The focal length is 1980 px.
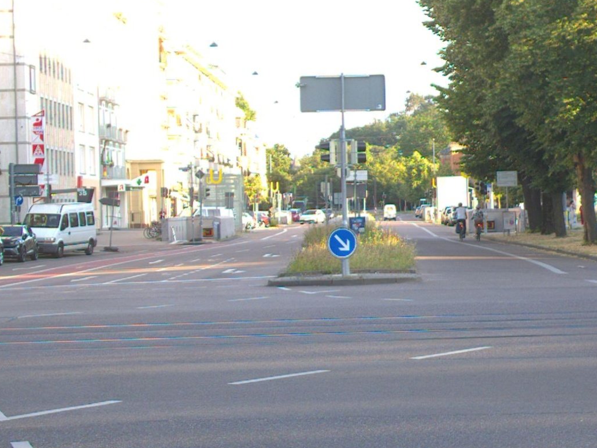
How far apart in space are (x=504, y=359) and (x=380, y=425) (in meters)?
5.66

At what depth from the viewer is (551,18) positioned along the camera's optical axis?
6173cm

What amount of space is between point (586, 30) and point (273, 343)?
37.7 meters

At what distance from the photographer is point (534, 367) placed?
1882 cm

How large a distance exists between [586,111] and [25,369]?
41299mm

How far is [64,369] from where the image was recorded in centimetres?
1943

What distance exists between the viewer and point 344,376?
1812 centimetres

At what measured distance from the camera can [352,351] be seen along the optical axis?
20912 mm

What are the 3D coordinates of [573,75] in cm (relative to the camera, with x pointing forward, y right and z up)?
(6269, 872, 469)

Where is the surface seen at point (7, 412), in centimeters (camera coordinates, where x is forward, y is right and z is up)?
(1584, -231, -149)

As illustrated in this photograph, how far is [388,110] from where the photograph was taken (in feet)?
151

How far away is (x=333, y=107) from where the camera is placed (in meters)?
46.3

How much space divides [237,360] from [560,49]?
40.8m

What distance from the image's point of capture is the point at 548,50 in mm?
59255

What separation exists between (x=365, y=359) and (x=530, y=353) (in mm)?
1772

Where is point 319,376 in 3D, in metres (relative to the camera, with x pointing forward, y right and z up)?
(18.28, 0.19, -1.39)

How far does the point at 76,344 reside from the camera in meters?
23.4

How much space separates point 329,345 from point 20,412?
674 centimetres
